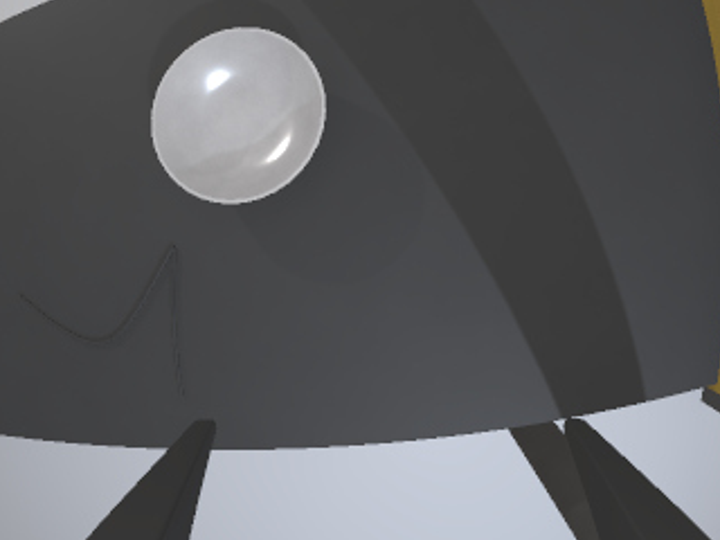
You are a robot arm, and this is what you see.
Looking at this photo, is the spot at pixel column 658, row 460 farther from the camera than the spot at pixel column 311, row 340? Yes.
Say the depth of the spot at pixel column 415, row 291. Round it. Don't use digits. Sixteen inches.
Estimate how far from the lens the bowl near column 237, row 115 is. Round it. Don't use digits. Fifteen inches.
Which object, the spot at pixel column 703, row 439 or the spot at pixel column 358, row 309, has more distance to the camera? The spot at pixel column 703, row 439.
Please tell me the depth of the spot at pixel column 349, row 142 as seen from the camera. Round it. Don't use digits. Fifteen inches.
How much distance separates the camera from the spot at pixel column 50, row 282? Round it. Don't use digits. Sixteen inches.
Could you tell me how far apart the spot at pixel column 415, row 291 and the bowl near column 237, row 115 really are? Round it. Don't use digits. Nine inches.
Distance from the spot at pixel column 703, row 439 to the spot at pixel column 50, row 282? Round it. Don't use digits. Eighty inches.
